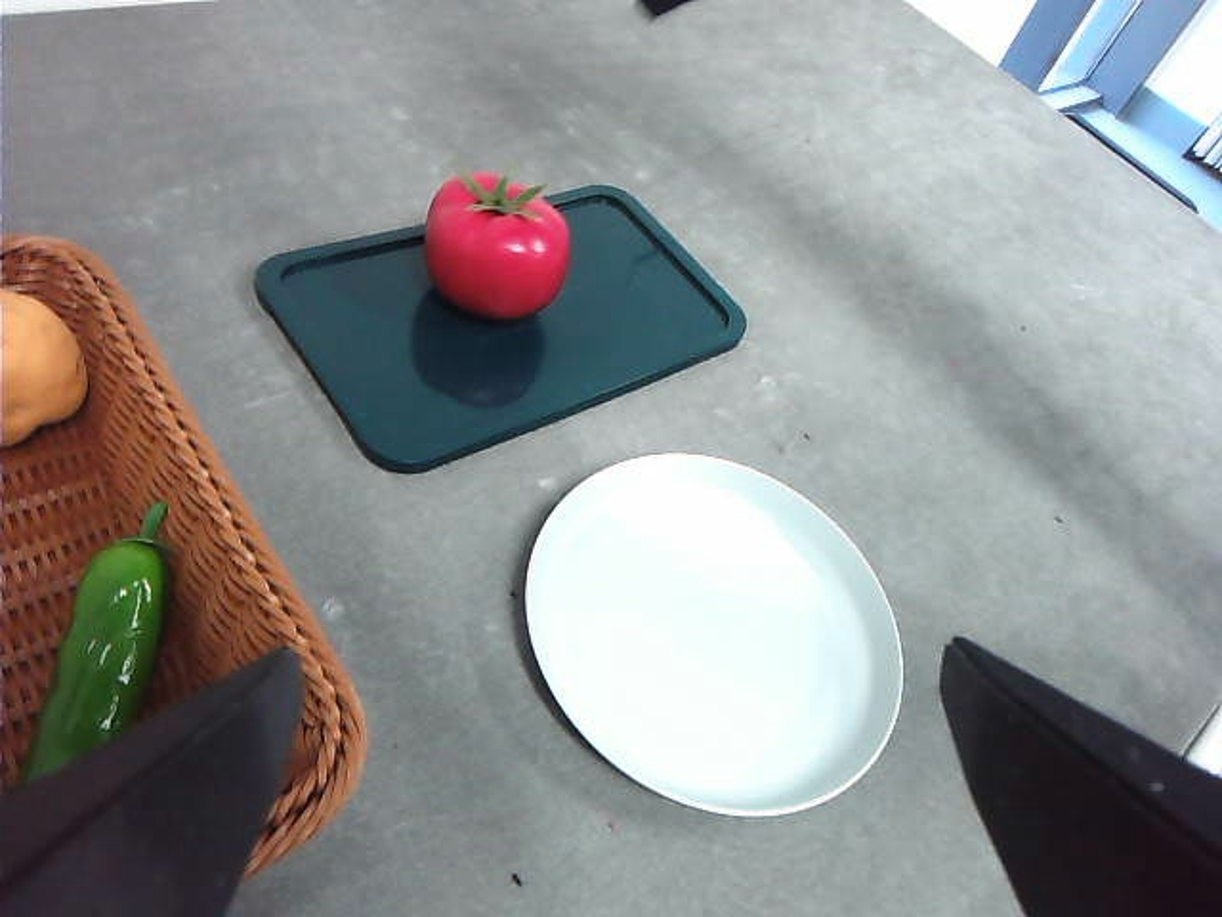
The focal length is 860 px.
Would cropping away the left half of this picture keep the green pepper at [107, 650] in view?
no

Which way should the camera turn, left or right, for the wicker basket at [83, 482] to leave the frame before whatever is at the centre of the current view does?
right

